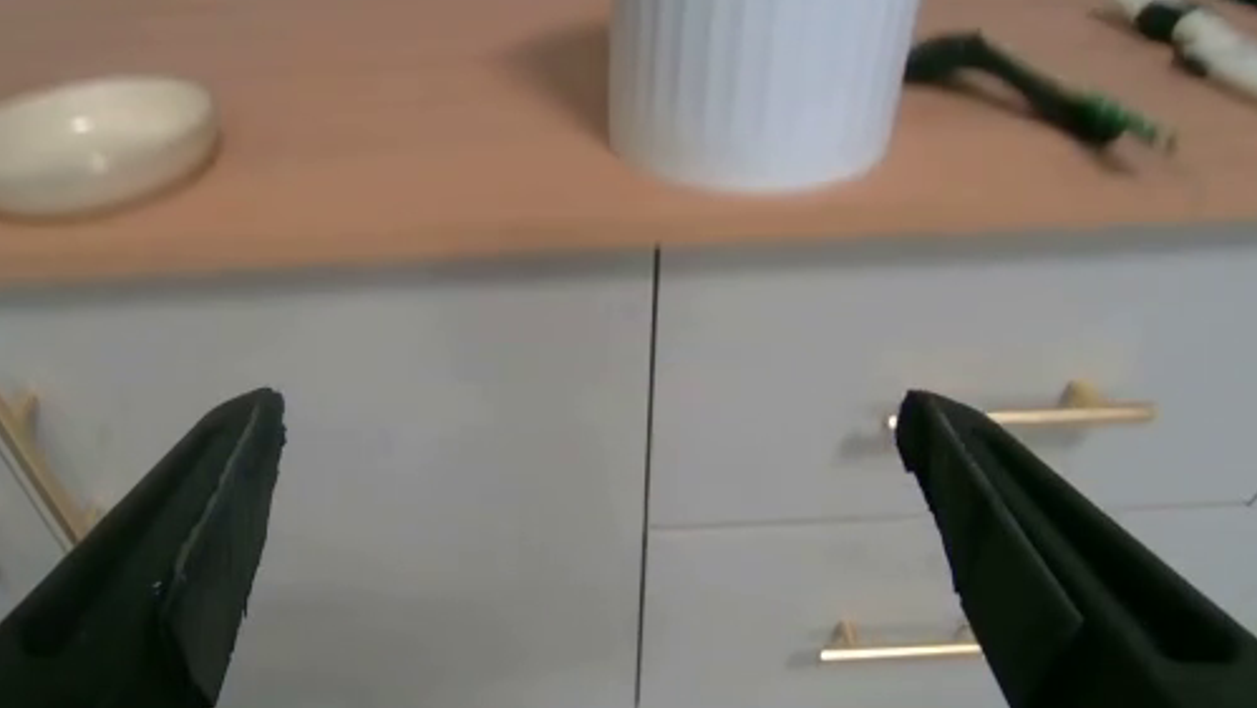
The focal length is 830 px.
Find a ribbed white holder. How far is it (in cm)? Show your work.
Position in the image: (762, 76)
Opposite edges: (608, 86), (900, 86)
Span in pixels = 900 - 608 = 292 px
Physical span ≈ 13.2 cm
Depth = focal length · physical span / span in pixels = 830 · 13.2 / 292 = 37.5 cm
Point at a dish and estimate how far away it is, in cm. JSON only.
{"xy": [81, 142], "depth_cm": 44.9}
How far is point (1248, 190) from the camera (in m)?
0.362
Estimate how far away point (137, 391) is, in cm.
45.3
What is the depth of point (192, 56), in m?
0.558
